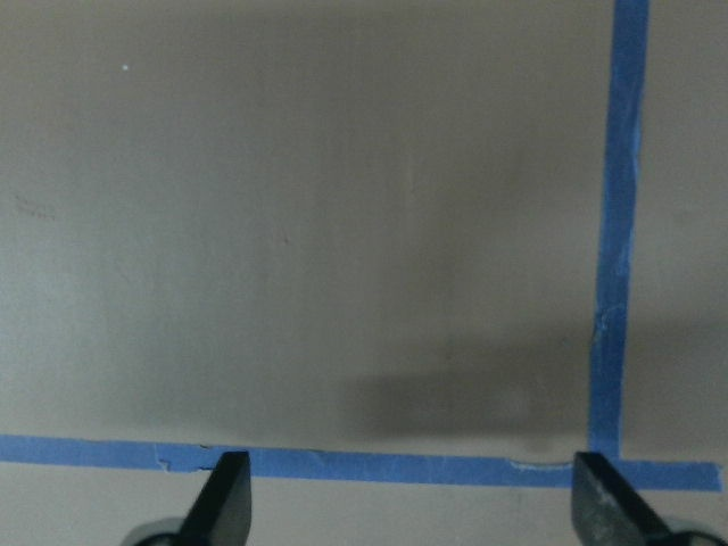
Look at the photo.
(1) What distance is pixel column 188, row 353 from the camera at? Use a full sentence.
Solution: Relative to the camera, pixel column 188, row 353 sits at a depth of 181 millimetres.
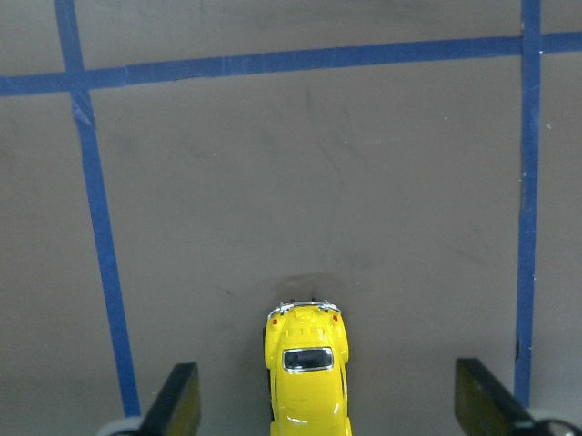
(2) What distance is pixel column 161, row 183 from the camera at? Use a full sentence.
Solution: Relative to the camera, pixel column 161, row 183 sits at a depth of 231 millimetres.
